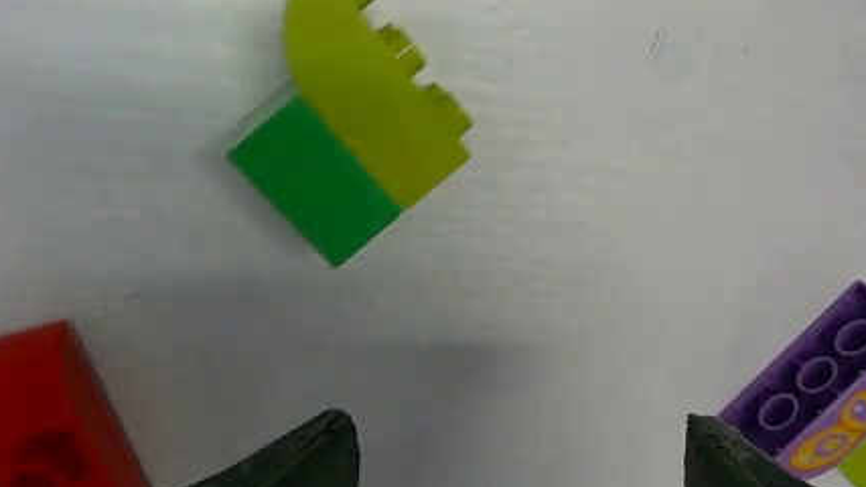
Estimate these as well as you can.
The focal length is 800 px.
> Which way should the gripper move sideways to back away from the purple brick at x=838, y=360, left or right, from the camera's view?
Left
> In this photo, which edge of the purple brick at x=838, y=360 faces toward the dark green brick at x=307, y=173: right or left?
Left
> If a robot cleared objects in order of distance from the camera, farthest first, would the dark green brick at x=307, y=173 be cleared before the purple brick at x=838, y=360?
No
